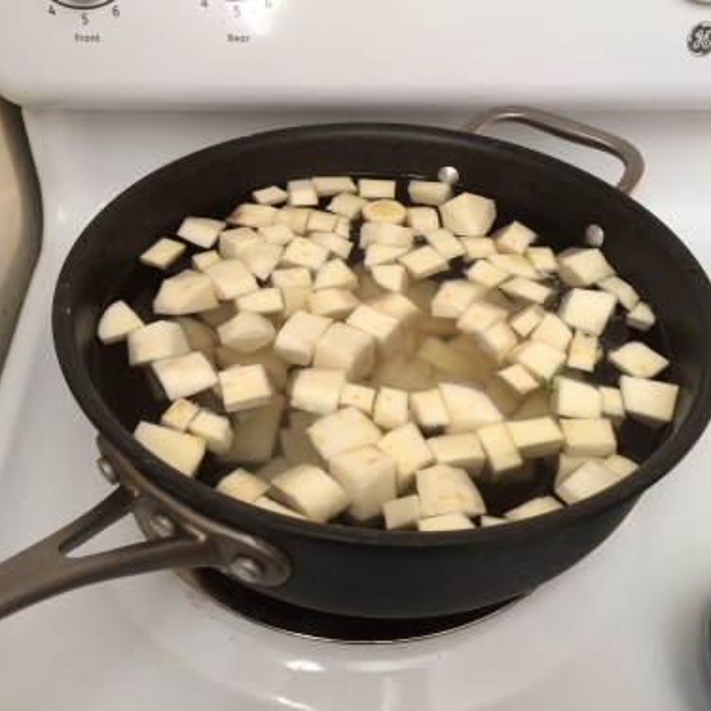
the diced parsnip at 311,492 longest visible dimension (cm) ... 3.5
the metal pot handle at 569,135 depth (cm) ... 72.0
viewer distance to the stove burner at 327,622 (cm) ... 63.7
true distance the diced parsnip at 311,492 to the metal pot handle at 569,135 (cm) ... 25.4
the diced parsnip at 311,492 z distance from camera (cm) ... 60.3
